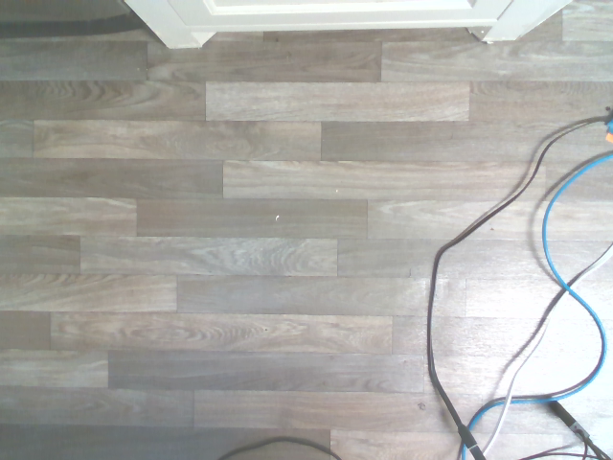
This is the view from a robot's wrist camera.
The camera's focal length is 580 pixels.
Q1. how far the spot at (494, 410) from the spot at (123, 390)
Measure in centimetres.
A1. The distance is about 64 cm.

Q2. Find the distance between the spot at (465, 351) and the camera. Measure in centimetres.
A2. Depth: 100 cm.

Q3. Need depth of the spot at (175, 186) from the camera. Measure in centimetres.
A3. Roughly 100 cm.

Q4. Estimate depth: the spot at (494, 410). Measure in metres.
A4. Around 1.00 m.

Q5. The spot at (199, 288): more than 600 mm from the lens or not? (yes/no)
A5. Yes

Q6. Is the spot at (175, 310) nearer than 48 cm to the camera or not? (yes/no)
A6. No

